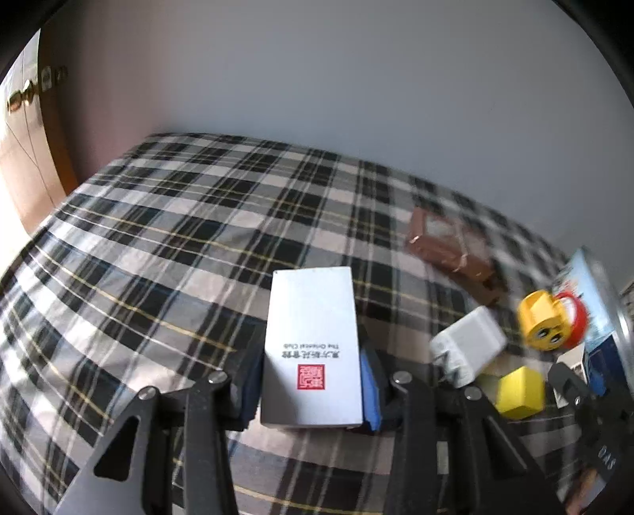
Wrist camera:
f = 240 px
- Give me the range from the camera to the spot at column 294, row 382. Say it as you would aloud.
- Nine centimetres.
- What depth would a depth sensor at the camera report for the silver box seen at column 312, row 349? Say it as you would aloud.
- Nine centimetres.
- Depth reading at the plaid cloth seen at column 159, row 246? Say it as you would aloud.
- Sixteen centimetres.
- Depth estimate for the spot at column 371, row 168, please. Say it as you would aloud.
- Twenty-nine centimetres.
